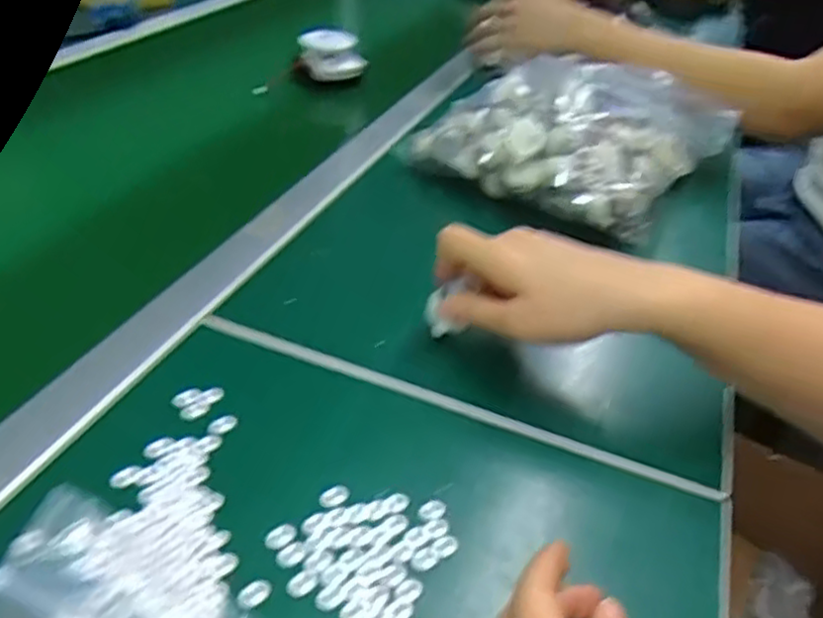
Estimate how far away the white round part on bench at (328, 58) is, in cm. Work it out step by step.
Edges: (298, 61), (368, 61)
Real span ≈ 8.3 cm
Span in pixels = 368 - 298 = 70 px
Focal length ≈ 690 px
Distance = focal length * real span / span in pixels = 690 * 8.3 / 70 = 81.8 cm
